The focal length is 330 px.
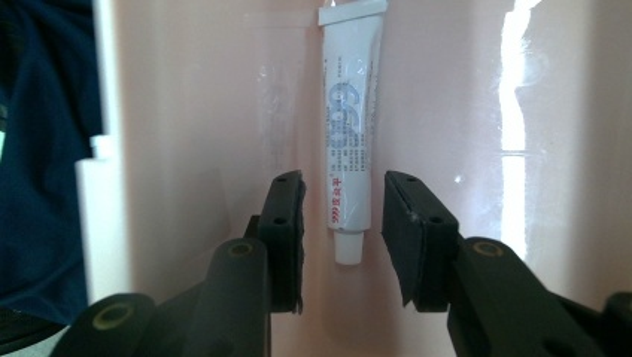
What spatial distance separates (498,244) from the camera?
0.07m

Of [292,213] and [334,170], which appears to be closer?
[292,213]

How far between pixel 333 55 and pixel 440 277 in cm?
11.9

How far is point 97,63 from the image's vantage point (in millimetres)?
252

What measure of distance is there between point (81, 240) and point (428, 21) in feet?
0.97

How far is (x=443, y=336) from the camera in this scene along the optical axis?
170mm

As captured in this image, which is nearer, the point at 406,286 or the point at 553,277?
the point at 406,286

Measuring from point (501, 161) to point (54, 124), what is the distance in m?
0.30

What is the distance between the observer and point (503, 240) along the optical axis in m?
0.16

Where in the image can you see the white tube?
(346, 137)

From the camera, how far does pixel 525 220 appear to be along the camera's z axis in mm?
154

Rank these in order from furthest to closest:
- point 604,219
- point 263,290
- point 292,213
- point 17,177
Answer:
point 17,177, point 604,219, point 292,213, point 263,290

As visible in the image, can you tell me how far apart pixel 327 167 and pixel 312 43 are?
64 millimetres

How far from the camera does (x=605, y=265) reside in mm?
146

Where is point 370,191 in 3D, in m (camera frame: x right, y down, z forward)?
(0.027, 0.007, 0.161)

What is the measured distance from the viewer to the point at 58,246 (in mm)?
266

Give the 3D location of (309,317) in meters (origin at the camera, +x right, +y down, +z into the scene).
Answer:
(-0.004, 0.082, 0.190)

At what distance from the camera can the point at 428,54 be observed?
15.8cm
